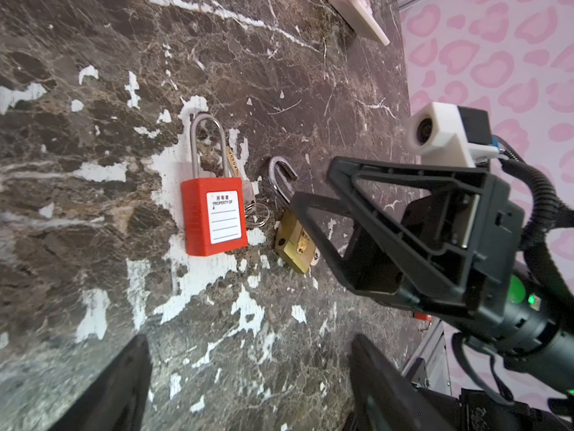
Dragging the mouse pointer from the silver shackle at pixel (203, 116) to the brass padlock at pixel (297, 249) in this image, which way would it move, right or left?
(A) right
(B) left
(A)
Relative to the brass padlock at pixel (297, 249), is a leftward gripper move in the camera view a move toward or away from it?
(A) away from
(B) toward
(A)
